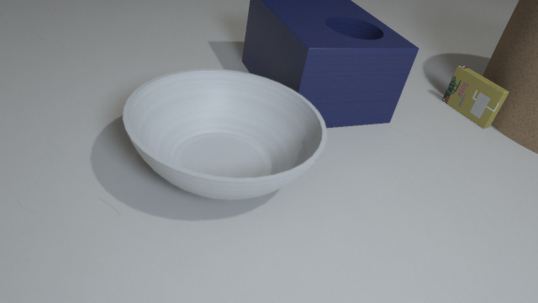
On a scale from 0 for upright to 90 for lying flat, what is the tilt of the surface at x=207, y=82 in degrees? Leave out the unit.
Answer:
21
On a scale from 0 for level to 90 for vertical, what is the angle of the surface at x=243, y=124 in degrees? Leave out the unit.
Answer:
42
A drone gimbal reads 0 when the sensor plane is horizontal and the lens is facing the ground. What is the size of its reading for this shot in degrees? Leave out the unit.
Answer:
54
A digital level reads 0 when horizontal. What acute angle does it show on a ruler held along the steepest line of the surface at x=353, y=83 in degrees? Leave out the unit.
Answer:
90
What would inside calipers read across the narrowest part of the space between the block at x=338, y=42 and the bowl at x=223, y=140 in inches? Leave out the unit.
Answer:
0.4
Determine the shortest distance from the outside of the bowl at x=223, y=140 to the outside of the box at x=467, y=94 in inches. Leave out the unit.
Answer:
7.5
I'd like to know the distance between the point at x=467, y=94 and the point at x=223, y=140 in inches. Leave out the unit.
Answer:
9.6
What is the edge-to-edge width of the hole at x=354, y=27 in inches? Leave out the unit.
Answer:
1.9
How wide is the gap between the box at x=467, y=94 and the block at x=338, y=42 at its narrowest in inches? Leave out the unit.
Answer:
3.3
